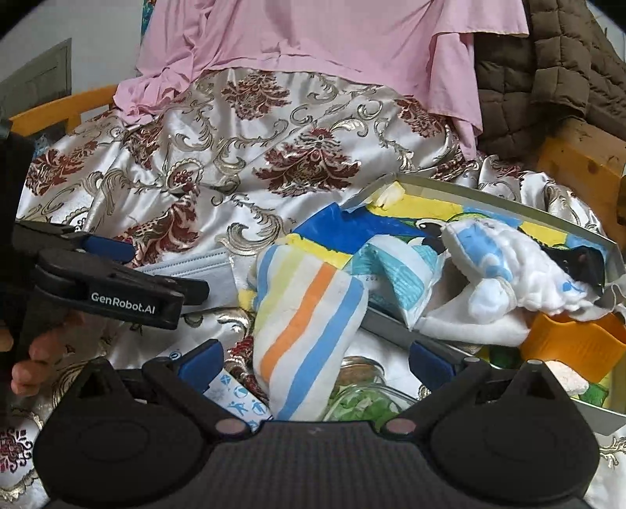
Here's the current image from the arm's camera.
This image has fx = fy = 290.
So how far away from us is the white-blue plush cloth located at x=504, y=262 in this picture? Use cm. Looks like 16.2cm.
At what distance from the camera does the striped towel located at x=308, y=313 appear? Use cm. Somewhere near 18.3cm.
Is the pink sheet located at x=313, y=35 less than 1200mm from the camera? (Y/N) Y
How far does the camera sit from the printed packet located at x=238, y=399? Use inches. The camera is 6.3in from the printed packet located at x=238, y=399.
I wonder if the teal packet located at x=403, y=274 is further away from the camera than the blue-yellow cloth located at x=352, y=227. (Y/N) N
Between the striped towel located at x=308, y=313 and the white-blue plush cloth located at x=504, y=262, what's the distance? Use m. About 0.134m apart.
